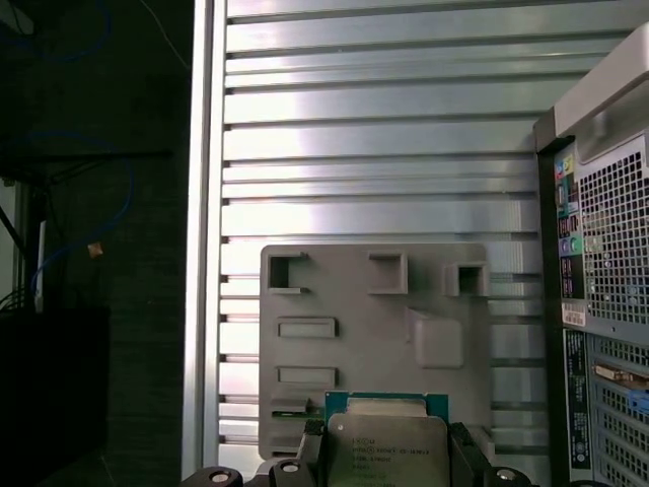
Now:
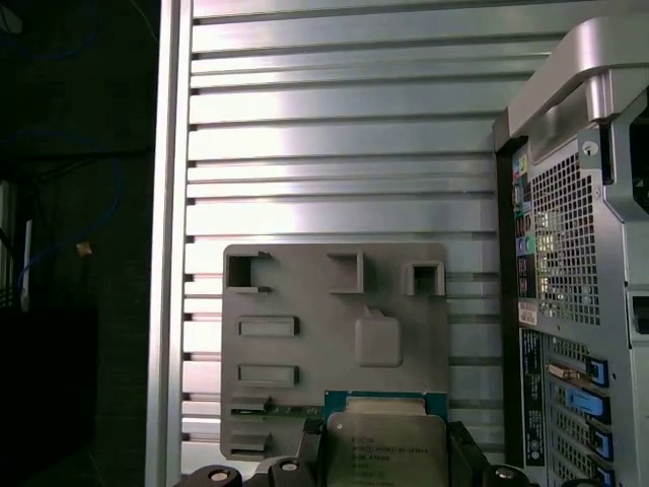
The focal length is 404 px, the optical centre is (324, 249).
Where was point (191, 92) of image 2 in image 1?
[225, 92]
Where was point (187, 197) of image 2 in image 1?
[222, 197]
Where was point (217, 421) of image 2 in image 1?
[255, 423]
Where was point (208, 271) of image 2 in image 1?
[243, 272]
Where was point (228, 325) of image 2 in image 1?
[266, 326]
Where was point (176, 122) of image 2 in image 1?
[211, 122]
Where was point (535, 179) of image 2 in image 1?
[584, 179]
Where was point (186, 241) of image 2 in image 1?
[221, 242]
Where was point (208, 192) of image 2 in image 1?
[244, 192]
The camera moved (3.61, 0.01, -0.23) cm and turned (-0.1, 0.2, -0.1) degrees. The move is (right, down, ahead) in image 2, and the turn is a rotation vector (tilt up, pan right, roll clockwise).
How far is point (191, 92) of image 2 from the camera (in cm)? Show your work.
Match in image 1: (225, 92)
Lens distortion: small
Without the rotation = (225, 92) rotated by (0.1, -0.2, 0.1) degrees = (224, 91)
Disparity in x = 224 - 191 = 33 px
Pixels from centre = 224 - 324 = -100 px
Depth = (focal length * move right - pixels from centre * move ahead) / disparity = (404 * 3.61 - (-100) * (-0.23)) / 33 = (1458.44 - 23) / 33 = 1435.44 / 33 = 43.5 cm
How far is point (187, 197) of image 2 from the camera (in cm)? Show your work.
Match in image 1: (222, 197)
Lens distortion: small
Without the rotation = (222, 197) rotated by (0.1, -0.2, 0.1) degrees = (221, 196)
Disparity in x = 221 - 187 = 34 px
Pixels from centre = 221 - 324 = -103 px
Depth = (focal length * move right - pixels from centre * move ahead) / disparity = (404 * 3.61 - (-103) * (-0.23)) / 34 = (1458.44 - 23.69) / 34 = 1434.75 / 34 = 42.2 cm
